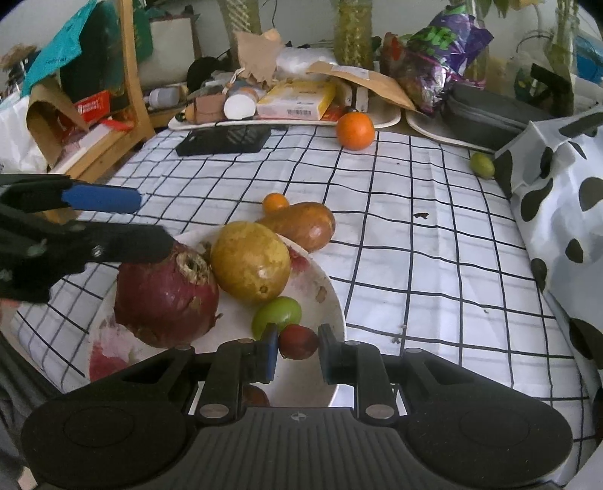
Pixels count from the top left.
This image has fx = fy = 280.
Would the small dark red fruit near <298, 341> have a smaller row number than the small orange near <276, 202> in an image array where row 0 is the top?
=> no
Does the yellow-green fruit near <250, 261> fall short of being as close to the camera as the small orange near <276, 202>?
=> no
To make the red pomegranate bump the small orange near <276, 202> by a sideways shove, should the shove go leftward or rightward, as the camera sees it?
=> rightward
